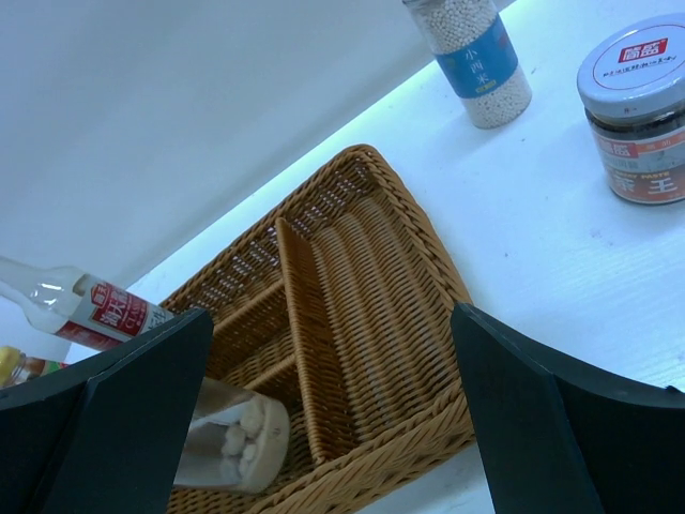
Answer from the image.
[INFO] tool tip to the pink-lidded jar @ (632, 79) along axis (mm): 130
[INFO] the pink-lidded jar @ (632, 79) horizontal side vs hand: right
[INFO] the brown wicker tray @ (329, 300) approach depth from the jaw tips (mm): 149
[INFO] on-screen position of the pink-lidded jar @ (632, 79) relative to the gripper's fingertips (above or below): above
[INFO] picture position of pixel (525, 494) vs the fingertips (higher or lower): lower
